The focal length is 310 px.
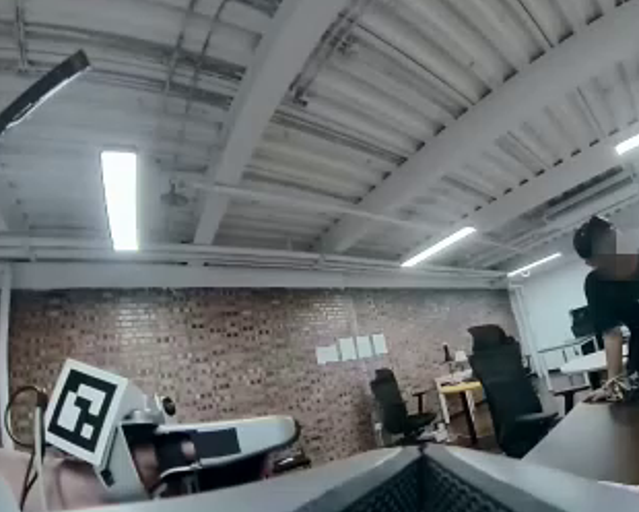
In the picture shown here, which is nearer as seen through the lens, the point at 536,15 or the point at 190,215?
the point at 536,15

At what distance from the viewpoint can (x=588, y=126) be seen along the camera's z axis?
2323mm

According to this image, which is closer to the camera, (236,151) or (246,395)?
(236,151)

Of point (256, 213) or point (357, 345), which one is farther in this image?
point (357, 345)

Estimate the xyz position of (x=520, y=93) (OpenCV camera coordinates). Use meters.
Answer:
(1.376, -1.257, 1.870)

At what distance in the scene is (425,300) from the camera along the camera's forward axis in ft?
17.03

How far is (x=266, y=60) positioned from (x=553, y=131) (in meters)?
2.70

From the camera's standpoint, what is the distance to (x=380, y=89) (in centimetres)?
217.0

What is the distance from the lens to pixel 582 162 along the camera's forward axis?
2.66m

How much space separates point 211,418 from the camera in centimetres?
307.9

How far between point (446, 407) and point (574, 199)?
375.4cm

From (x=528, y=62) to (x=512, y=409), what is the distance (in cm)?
244.1

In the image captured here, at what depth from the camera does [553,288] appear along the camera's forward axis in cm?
435.9

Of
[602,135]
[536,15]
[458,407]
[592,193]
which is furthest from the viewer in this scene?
[458,407]

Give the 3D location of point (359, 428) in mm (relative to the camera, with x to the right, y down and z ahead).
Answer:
(423, 2223, 3683)

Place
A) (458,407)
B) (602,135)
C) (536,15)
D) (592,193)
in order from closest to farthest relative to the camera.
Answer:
1. (536,15)
2. (602,135)
3. (592,193)
4. (458,407)

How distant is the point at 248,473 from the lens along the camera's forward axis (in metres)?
0.23

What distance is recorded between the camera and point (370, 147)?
2771mm

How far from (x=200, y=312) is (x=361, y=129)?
2.54 meters

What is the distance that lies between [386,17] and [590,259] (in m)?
1.75

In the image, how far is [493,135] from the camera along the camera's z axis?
2.16 m

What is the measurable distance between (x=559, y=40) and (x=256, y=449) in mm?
2737

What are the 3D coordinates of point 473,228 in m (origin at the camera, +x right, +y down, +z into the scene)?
(1.634, -0.339, 3.106)
